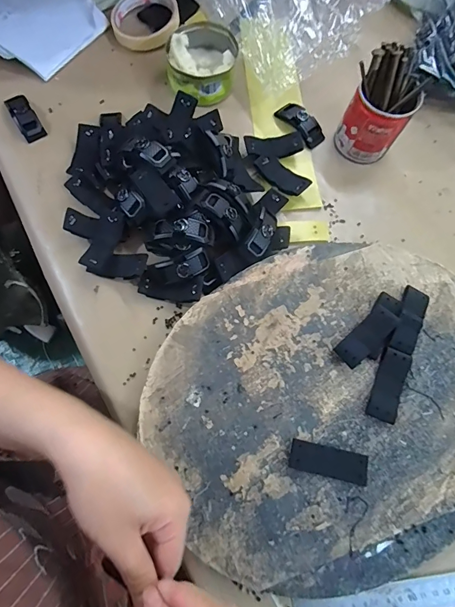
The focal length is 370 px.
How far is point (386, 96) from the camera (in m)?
0.363
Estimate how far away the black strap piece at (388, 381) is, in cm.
34.0
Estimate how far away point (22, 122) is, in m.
0.417
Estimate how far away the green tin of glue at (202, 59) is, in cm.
43.8
